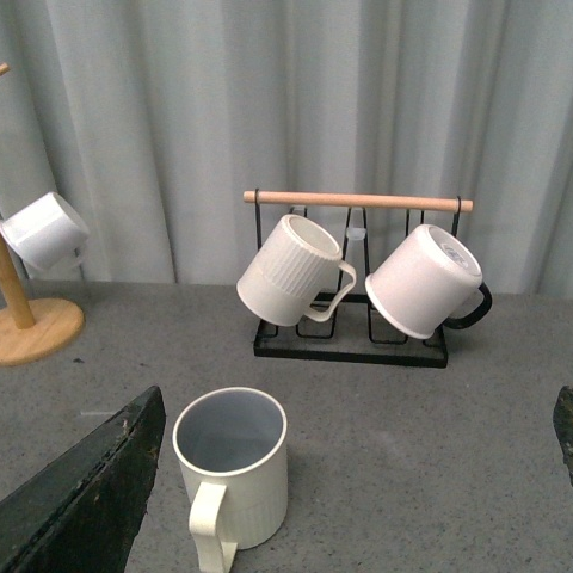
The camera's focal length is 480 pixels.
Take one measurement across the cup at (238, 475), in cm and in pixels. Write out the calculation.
Real span: about 12.0 cm
Endpoints: (221, 389), (252, 546)
Span in the image = sqrt((252 - 221)^2 + (546 - 389)^2) = 160 px
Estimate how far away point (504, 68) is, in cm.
57.5
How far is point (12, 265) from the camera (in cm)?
55.4
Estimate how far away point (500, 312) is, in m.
0.65
